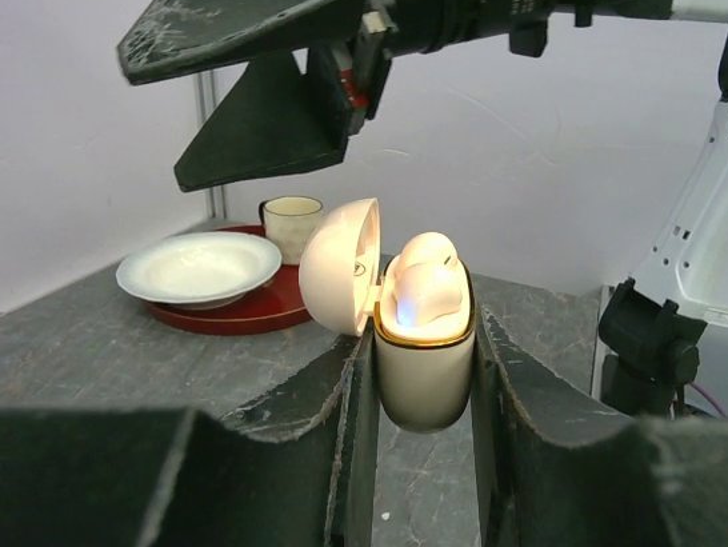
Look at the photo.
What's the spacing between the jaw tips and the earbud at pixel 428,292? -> Approx. 38 mm
